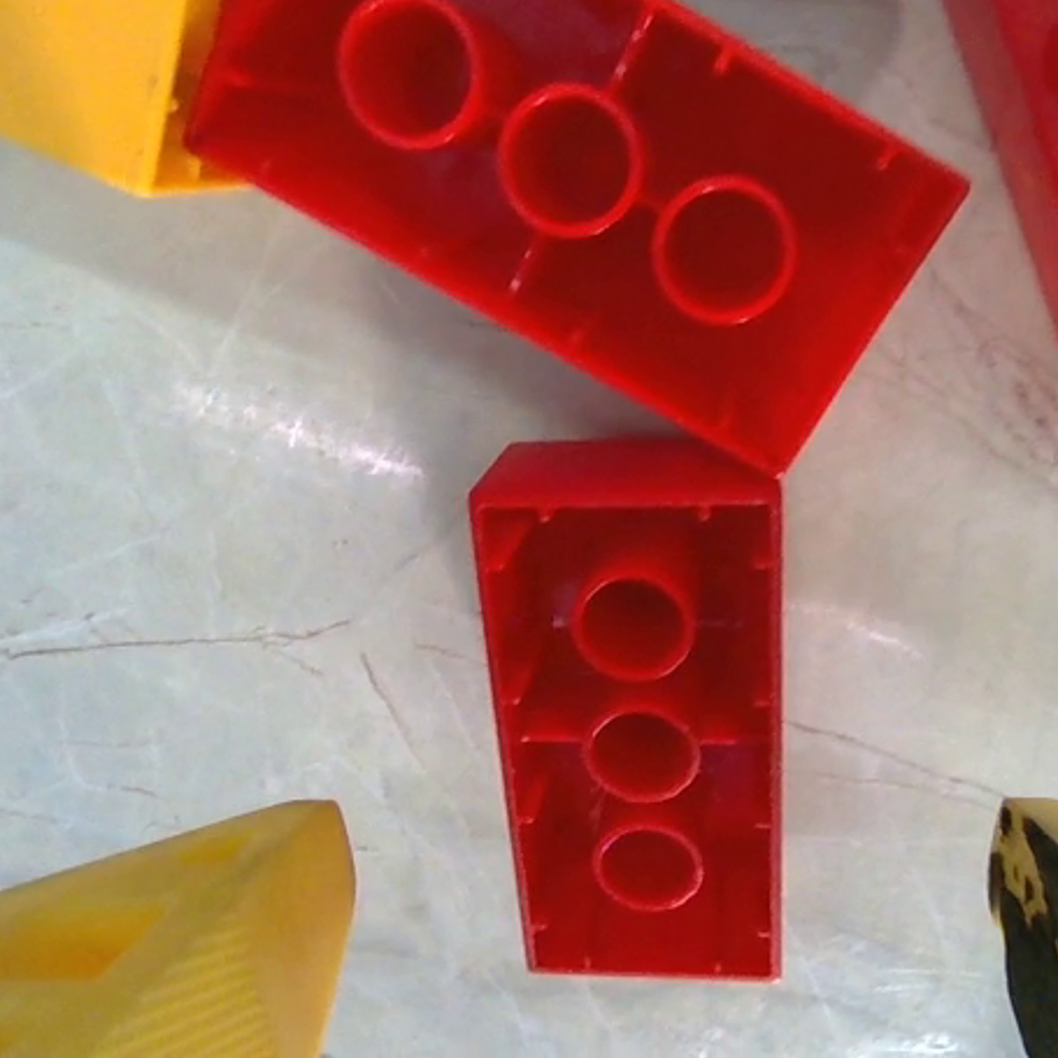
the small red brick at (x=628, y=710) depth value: 102 millimetres
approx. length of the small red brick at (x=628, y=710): 67 millimetres
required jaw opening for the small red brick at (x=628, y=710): 32 millimetres
